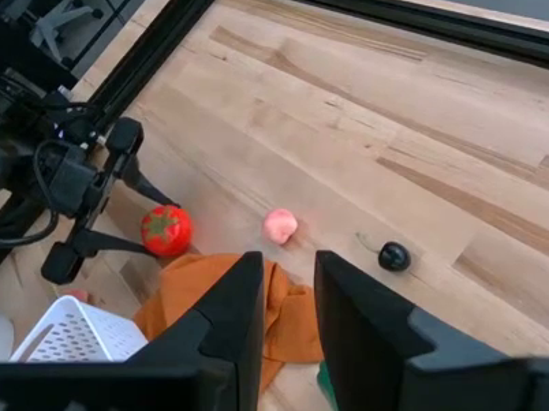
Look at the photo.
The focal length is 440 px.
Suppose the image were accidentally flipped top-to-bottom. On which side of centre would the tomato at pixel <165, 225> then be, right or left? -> Left
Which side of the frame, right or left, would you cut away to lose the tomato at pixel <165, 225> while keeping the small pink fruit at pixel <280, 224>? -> Left
